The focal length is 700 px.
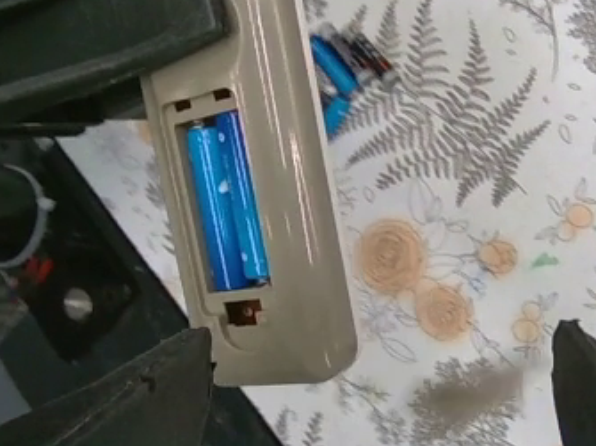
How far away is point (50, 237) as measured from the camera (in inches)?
18.44

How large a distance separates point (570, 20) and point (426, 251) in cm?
13.5

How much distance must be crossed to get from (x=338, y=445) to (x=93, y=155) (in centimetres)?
24.3

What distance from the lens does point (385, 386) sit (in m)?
0.36

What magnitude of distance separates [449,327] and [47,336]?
0.869ft

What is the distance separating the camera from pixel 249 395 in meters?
0.39

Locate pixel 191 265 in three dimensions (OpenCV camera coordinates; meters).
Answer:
(-0.028, 0.011, 0.190)

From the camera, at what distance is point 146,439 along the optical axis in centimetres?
11.2

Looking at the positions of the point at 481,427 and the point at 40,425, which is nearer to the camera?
the point at 40,425

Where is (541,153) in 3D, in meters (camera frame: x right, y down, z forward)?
(0.120, -0.034, 0.333)

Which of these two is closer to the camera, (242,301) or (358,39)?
(242,301)

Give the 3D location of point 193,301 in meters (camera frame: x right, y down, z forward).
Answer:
(-0.028, 0.021, 0.192)

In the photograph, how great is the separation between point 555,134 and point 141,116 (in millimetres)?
202

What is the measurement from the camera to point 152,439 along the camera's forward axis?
0.11 m

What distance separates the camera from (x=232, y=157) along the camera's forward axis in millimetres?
181

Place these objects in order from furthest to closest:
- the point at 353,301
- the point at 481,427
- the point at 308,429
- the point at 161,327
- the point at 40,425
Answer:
1. the point at 161,327
2. the point at 308,429
3. the point at 481,427
4. the point at 353,301
5. the point at 40,425

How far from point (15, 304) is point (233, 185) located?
35.1 centimetres

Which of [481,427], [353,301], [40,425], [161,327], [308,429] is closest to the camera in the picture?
[40,425]

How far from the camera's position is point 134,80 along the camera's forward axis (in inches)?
8.68

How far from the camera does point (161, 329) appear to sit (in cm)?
42.9

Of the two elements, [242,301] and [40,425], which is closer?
[40,425]

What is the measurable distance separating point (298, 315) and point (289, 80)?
58mm

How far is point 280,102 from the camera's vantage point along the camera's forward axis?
0.563 ft
